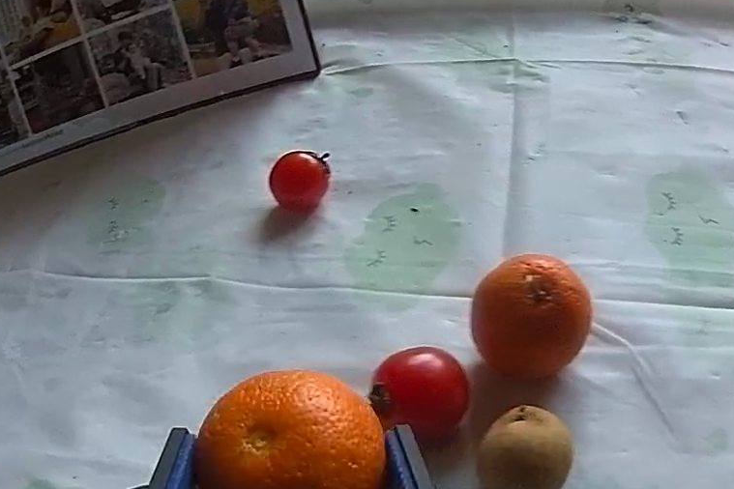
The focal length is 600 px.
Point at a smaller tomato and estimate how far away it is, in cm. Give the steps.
Pixel: (299, 179)
Endpoints: (292, 214), (304, 150)
Apparent size = √((304 - 292)² + (214 - 150)²) = 65 px
Actual size ≈ 2.9 cm
Distance from the camera = focal length × actual size / apparent size = 600 × 2.9 / 65 = 26.8 cm
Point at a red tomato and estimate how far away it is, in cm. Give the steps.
Pixel: (423, 391)
Endpoints: (375, 371), (468, 410)
Apparent size = √((468 - 375)² + (410 - 371)²) = 101 px
Actual size ≈ 3.0 cm
Distance from the camera = focal length × actual size / apparent size = 600 × 3.0 / 101 = 17.8 cm
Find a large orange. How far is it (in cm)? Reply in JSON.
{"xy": [292, 464], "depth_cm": 10.4}
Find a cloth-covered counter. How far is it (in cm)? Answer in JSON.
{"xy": [732, 196], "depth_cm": 20.3}
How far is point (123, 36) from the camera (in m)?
0.364
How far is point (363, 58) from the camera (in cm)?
36.8
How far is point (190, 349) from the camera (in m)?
0.228
